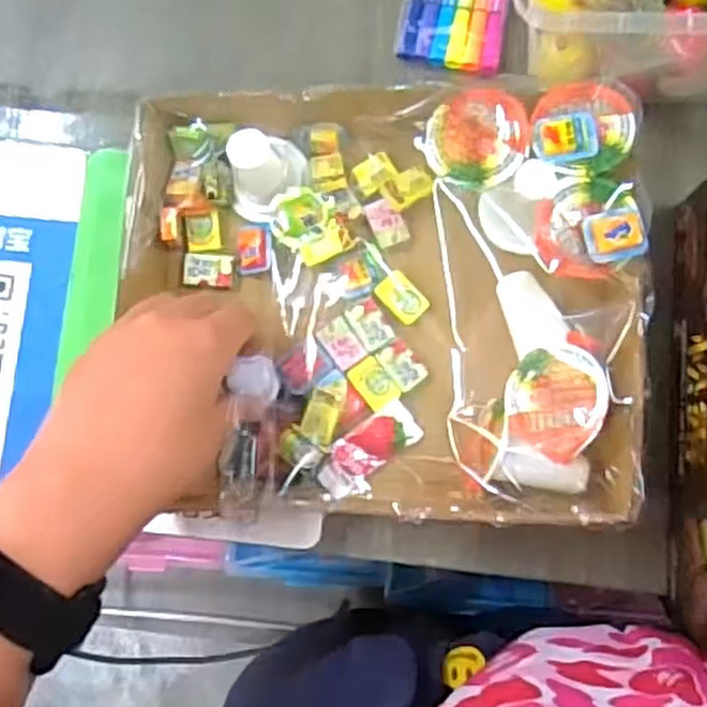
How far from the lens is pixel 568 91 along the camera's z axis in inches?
14.78

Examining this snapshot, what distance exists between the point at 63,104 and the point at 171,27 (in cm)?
7.5

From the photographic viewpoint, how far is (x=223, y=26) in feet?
1.499

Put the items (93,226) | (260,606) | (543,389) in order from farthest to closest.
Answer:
(260,606) > (93,226) > (543,389)

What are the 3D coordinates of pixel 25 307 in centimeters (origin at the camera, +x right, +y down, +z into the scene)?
(-17.7, -2.5, 43.9)

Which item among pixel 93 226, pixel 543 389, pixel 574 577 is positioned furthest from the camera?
pixel 93 226

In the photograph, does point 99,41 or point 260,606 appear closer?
point 99,41

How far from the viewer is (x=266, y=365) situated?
16.36 inches

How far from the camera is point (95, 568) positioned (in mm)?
299

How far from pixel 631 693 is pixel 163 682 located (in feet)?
3.789

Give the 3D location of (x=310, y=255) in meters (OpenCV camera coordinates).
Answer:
(-0.021, -0.049, 0.403)

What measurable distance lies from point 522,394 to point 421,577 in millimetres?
190

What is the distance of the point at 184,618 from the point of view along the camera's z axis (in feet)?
1.997

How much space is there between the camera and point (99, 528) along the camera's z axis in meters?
0.297

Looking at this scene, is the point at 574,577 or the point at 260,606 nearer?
the point at 574,577

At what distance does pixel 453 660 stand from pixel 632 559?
10.6 centimetres

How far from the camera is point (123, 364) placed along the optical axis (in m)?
0.324

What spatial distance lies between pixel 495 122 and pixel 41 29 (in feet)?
0.880

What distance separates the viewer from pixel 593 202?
36.1 centimetres

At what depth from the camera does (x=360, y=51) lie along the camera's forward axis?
1.444ft

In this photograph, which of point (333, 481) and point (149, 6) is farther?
point (149, 6)

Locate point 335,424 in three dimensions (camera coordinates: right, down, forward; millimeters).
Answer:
(-9, 36, 405)

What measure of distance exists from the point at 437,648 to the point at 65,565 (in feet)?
0.545
